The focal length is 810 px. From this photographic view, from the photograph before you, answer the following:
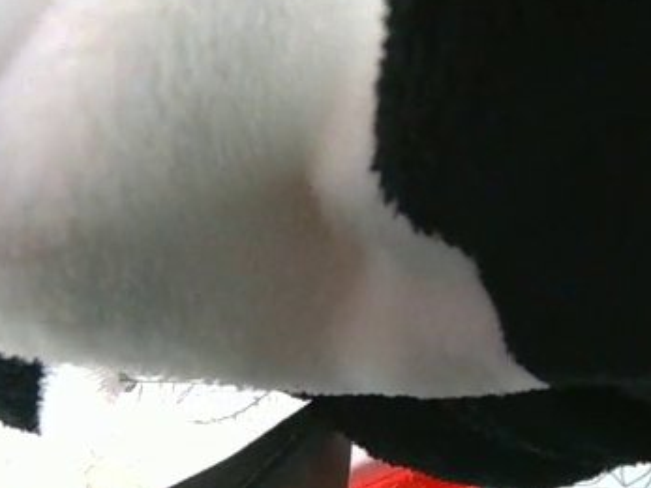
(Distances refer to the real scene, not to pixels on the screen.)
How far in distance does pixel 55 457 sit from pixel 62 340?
141mm

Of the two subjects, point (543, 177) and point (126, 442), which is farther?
point (126, 442)

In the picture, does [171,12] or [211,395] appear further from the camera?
[211,395]

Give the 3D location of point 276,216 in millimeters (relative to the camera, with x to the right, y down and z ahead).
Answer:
(-4, -2, 68)

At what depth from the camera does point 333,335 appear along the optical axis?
7.4cm

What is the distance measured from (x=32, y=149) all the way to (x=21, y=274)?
0.01 metres

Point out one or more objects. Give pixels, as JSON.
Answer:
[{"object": "cloth", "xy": [646, 139]}]

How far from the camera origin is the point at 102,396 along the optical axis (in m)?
0.19

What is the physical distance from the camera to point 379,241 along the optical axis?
66 millimetres

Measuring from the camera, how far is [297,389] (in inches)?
3.24

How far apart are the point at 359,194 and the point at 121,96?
1.8cm

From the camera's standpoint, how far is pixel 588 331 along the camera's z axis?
0.06m

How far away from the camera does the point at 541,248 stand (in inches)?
2.35

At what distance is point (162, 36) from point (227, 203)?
0.01 meters

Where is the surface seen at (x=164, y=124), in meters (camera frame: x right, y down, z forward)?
(-0.011, -0.009, 0.064)

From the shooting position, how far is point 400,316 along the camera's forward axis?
0.07 meters

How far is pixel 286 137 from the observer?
6.4cm
